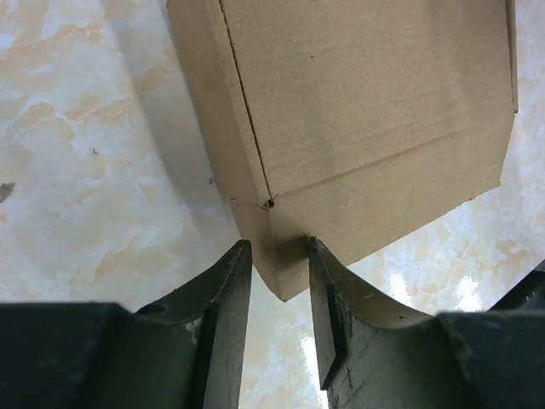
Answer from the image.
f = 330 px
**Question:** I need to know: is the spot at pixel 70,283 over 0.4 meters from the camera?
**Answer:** no

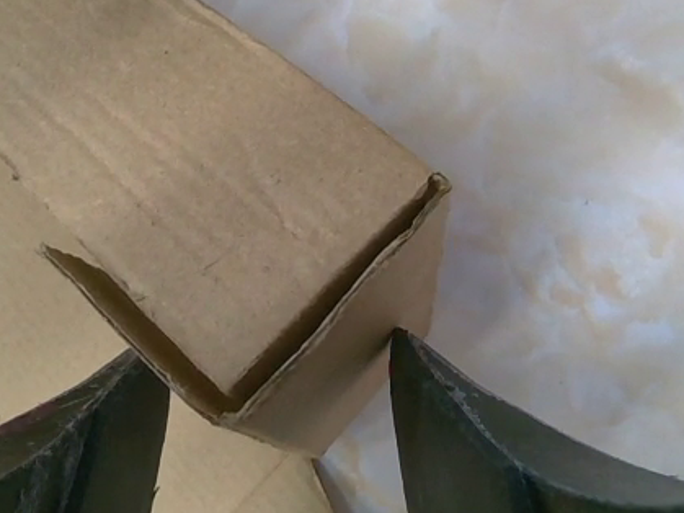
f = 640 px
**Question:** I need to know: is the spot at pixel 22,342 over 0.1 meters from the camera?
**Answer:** yes

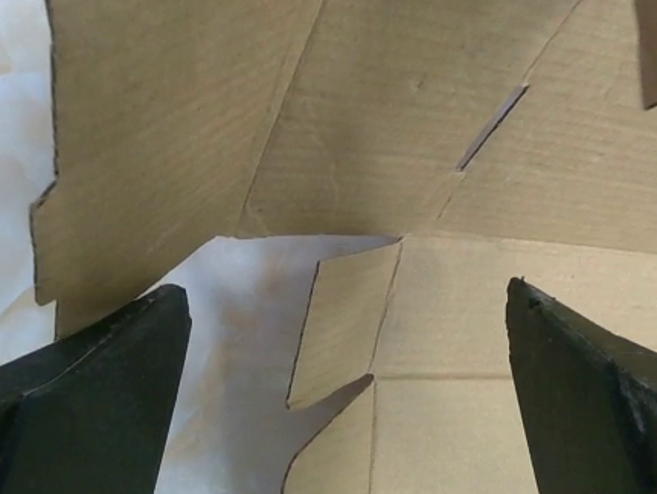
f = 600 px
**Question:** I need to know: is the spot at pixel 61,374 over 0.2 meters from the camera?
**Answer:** no

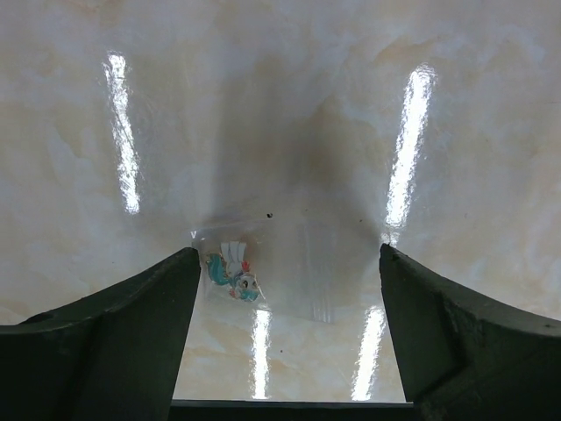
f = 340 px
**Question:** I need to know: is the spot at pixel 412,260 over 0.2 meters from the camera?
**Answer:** no

